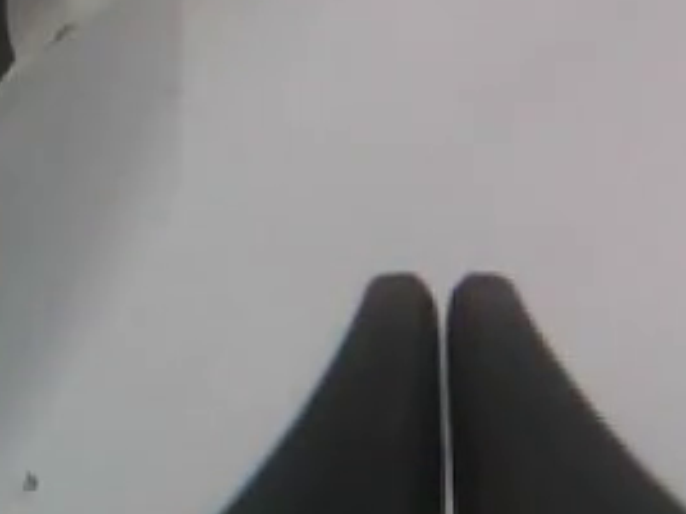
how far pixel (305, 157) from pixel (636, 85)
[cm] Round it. Around 8 cm.
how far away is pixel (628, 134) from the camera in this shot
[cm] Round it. 28 cm.
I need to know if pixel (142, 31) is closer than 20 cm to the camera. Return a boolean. False
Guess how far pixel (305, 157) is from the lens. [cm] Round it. It's about 28 cm away.
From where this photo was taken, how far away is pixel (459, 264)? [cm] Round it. I'd say 28 cm.
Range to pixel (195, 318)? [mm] Somewhere near 287 mm.
